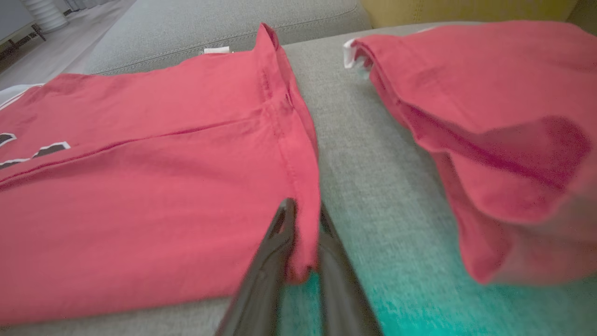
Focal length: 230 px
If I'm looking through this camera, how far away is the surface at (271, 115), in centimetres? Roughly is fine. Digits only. 13
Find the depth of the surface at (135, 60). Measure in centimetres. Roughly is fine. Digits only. 37
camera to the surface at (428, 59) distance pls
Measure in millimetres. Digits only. 93
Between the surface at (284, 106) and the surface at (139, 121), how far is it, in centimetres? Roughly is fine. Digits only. 10
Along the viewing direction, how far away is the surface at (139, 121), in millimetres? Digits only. 155
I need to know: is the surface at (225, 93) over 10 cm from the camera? Yes
